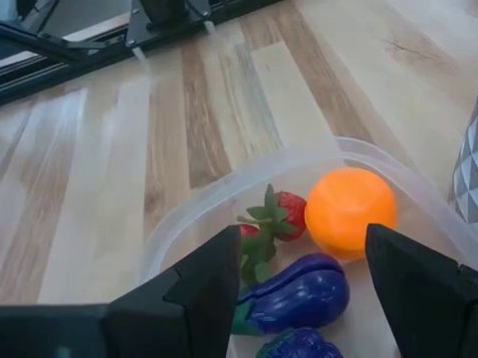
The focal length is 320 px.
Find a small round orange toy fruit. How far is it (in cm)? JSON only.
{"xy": [351, 211], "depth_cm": 16.8}
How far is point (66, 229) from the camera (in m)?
0.287
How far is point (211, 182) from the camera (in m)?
0.279
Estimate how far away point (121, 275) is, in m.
0.243
